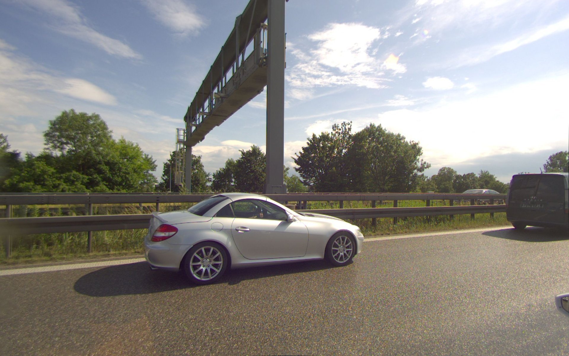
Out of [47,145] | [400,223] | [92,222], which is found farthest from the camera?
[47,145]

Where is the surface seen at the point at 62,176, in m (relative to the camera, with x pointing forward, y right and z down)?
(26.11, -20.09, -0.28)

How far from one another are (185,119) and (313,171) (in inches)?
725

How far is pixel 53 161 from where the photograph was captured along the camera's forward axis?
87.3 feet

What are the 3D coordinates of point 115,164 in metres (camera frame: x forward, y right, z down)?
(29.99, -17.64, -1.56)

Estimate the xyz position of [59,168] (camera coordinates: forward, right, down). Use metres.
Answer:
(30.05, -23.38, -1.10)

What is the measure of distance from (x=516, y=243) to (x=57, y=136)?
34493 mm

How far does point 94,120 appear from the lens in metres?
28.9

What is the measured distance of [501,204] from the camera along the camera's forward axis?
400 inches

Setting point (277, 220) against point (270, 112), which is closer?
point (277, 220)

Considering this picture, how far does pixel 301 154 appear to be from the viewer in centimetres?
3776

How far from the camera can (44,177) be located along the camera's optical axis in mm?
25456

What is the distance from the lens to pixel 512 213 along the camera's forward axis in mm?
9809

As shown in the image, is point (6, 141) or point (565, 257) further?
point (6, 141)

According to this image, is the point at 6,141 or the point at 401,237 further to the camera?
the point at 6,141

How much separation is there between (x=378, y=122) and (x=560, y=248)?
117ft

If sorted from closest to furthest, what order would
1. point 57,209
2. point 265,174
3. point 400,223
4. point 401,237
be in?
1. point 57,209
2. point 401,237
3. point 265,174
4. point 400,223

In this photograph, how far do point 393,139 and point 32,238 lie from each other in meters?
38.6

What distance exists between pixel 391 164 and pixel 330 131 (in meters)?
9.62

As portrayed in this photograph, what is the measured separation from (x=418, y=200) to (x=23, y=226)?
39.2ft

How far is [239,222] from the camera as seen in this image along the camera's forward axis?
458 centimetres

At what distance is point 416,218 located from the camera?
10.7m

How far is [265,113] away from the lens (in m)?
9.12
